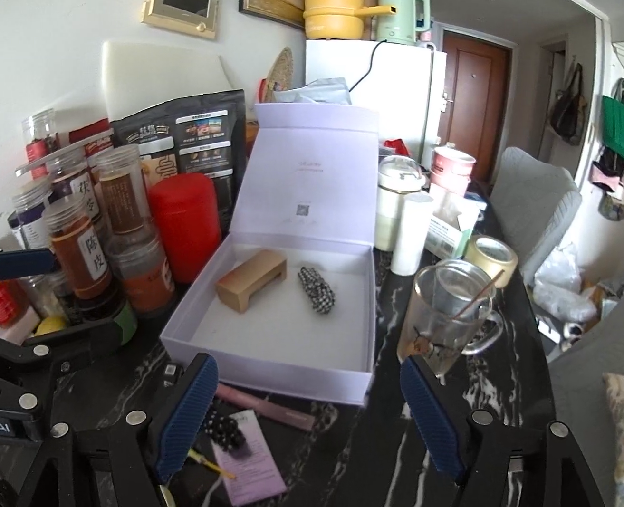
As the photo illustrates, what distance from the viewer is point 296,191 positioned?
1.514 ft

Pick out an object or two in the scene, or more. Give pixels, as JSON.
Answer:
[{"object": "glass mug", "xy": [446, 314]}]

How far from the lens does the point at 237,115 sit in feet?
1.428

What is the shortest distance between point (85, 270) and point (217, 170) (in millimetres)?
269

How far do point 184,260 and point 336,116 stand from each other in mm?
351

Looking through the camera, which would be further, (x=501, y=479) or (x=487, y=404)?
(x=487, y=404)

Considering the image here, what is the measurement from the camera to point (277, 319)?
0.374 meters

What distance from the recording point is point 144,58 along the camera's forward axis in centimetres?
41.0

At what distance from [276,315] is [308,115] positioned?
1.147 feet

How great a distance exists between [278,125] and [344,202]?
8.17 inches

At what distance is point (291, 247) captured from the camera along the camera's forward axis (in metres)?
0.447

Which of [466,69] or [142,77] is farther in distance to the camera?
[466,69]

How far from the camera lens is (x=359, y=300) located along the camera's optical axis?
16.02 inches

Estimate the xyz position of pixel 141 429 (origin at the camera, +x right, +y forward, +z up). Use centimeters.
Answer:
(-4.8, 6.1, -4.8)

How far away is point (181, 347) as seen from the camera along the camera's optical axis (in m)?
0.271

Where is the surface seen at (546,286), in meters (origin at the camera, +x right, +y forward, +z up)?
(1.474, 1.394, -0.172)

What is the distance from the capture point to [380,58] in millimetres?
837

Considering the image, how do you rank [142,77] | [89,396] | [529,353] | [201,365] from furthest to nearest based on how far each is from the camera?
[142,77] > [529,353] > [89,396] > [201,365]
